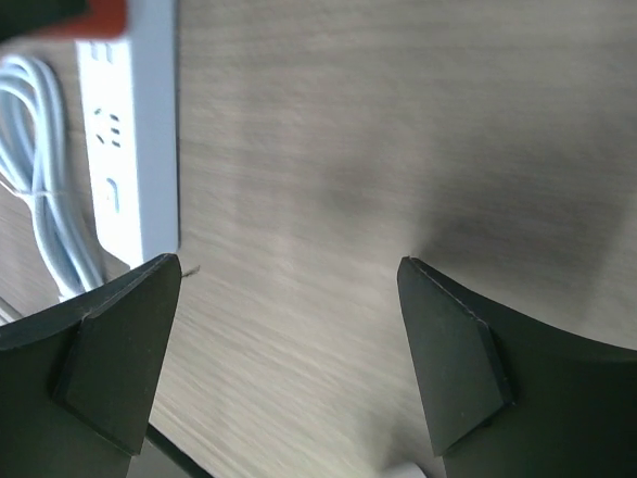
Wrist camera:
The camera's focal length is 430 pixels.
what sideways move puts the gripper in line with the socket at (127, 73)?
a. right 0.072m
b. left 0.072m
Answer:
b
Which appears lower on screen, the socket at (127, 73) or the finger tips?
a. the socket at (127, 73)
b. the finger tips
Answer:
b
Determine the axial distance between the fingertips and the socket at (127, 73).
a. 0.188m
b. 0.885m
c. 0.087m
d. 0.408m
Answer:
c
